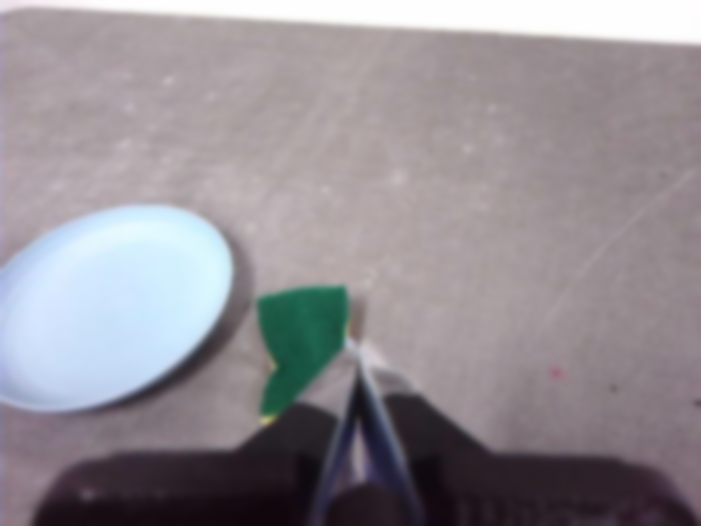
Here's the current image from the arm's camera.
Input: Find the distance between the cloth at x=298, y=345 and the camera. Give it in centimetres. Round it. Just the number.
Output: 34
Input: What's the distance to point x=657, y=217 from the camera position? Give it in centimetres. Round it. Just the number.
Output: 45
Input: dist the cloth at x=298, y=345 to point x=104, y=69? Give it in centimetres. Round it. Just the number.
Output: 58
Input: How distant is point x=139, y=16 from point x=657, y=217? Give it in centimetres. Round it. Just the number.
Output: 82
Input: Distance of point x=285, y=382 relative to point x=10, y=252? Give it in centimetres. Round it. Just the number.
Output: 32
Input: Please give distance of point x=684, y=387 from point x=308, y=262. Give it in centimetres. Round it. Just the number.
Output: 30
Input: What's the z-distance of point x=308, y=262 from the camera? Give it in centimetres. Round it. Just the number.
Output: 43
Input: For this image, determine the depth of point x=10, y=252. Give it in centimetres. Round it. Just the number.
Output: 46
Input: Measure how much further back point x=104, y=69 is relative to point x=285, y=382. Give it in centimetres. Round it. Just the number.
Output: 37
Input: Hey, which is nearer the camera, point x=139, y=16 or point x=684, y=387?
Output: point x=684, y=387
